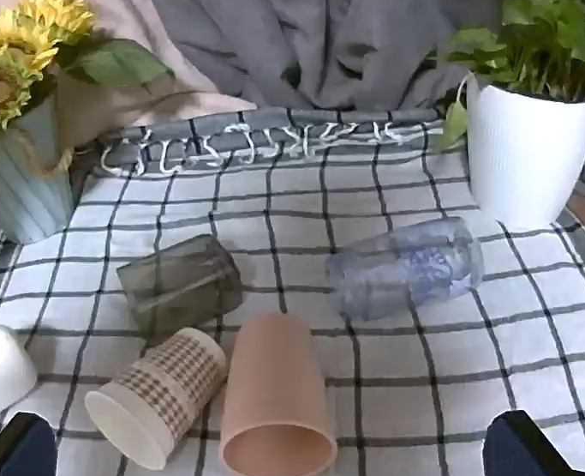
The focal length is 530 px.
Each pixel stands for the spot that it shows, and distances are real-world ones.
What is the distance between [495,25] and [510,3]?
198mm

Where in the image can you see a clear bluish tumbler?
(405, 267)

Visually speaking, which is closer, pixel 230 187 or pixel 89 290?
pixel 89 290

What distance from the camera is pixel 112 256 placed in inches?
21.00

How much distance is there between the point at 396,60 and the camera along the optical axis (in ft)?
1.848

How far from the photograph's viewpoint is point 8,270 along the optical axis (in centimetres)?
53.2

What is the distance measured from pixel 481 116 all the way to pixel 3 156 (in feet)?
1.536

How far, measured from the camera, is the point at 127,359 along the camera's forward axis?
426 mm

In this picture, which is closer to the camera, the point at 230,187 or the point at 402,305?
the point at 402,305

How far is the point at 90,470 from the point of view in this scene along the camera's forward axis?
0.346 meters

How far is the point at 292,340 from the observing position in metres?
0.362

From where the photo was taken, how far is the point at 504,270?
1.552 ft

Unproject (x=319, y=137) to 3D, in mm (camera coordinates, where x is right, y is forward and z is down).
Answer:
(33, 643, -123)

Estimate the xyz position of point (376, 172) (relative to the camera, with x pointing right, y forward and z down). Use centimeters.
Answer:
(9.9, 61.5, -7.7)

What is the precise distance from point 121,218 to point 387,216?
0.980ft

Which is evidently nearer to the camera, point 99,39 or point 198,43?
point 99,39

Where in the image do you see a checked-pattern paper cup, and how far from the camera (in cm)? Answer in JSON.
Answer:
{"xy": [159, 393], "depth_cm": 33.1}

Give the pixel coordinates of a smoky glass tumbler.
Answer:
[182, 284]

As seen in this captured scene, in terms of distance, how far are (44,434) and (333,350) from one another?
342mm

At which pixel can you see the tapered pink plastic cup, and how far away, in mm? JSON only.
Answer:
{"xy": [277, 403], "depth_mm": 309}

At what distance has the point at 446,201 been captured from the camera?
0.562 m
